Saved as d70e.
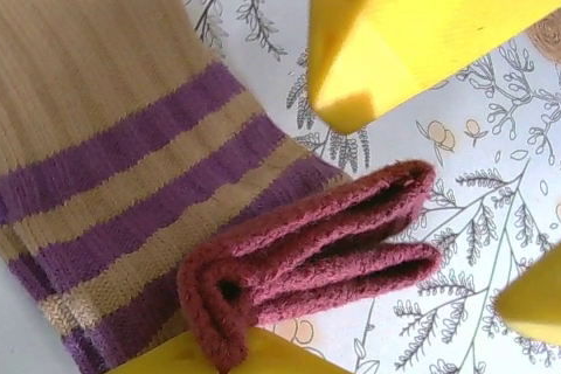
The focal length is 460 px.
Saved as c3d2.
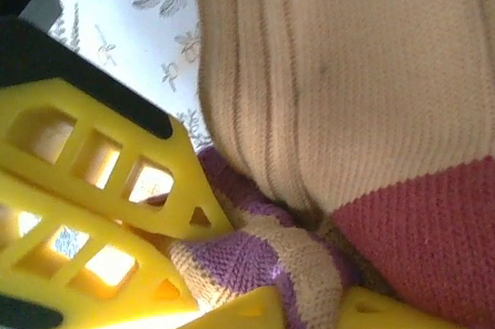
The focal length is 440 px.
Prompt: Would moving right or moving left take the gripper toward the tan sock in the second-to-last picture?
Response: left

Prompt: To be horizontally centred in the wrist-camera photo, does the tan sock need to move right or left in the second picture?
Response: left

